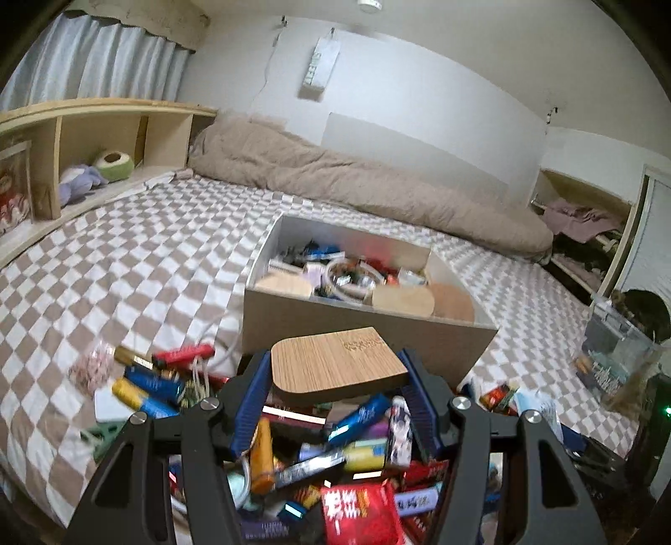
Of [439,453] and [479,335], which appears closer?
[439,453]

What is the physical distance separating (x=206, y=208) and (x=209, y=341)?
19.98 inches

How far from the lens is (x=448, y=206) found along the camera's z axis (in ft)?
3.345

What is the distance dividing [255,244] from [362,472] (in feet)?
1.658

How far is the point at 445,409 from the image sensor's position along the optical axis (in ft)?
0.233

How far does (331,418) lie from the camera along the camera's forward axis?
239 millimetres

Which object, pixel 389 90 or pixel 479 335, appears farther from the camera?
pixel 389 90

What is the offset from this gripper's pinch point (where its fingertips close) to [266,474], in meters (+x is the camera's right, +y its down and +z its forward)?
(-0.046, 0.097, 0.011)

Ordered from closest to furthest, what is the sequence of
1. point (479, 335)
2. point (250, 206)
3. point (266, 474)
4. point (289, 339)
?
point (289, 339) < point (266, 474) < point (479, 335) < point (250, 206)

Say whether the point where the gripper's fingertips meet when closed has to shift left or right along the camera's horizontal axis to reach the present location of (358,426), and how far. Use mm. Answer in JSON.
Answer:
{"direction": "right", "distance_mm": 24}

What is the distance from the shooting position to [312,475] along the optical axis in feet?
0.547

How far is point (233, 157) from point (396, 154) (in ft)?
2.700

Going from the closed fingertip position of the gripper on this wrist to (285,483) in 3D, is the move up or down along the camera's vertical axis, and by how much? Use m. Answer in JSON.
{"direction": "down", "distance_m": 0.116}

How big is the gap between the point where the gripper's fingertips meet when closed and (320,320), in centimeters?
11.9

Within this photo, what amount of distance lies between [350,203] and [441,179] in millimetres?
660

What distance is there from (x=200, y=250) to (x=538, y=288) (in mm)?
1215

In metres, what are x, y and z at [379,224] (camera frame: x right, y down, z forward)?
(0.176, -0.235, 0.937)

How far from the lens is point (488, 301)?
62.0cm

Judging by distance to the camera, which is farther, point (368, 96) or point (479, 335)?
point (368, 96)

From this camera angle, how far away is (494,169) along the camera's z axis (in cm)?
123.0

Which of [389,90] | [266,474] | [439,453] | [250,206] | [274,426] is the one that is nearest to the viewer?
[439,453]

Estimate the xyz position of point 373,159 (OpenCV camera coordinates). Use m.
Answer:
(0.215, -0.670, 1.227)

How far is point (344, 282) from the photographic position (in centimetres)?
32.9

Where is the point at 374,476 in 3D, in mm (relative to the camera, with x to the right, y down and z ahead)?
(38, 171, 185)

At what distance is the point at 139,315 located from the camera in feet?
0.898

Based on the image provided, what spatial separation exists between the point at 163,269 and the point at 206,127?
3.307 ft

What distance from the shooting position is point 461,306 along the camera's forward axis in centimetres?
31.3
